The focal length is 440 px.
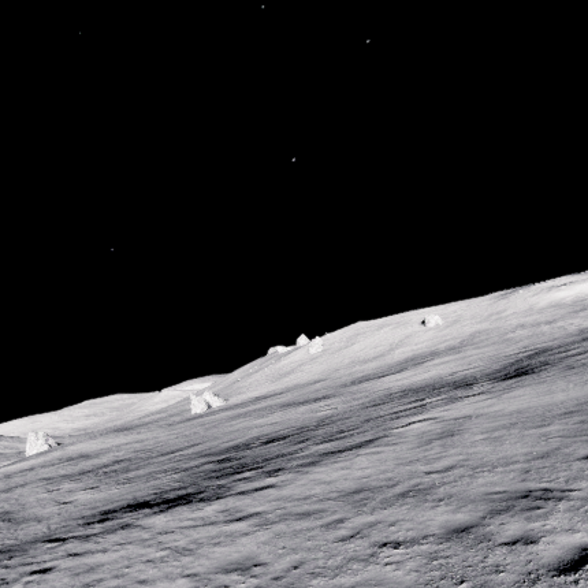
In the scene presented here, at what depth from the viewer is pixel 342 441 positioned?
19642 mm

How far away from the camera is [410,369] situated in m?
47.4

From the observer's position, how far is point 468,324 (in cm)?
7476

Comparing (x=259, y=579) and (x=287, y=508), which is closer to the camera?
(x=259, y=579)

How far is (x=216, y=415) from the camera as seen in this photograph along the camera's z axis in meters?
59.6

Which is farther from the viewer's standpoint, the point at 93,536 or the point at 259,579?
the point at 93,536

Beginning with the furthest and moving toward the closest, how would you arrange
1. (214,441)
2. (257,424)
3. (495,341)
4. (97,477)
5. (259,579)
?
1. (495,341)
2. (257,424)
3. (214,441)
4. (97,477)
5. (259,579)

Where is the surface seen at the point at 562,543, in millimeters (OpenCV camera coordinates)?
(3971, 3711, 6718)

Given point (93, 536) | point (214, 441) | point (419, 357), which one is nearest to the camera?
point (93, 536)

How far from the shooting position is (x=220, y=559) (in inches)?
377

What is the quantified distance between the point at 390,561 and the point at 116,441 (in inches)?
2276

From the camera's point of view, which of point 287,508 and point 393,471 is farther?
point 393,471

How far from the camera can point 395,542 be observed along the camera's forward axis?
8.23m

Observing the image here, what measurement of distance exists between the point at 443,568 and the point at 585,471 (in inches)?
171

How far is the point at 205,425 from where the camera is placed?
4831 centimetres

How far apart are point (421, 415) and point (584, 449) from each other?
10.6 metres

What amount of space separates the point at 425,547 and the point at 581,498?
116 inches

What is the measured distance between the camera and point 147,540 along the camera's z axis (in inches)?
488

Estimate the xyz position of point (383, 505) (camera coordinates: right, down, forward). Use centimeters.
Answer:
(204, 489, 1030)

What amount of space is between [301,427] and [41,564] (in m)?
17.2

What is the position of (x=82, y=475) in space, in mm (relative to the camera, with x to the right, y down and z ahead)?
(-16483, 14168, 34079)

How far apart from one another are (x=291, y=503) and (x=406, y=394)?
778 inches

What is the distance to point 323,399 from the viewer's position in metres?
41.8
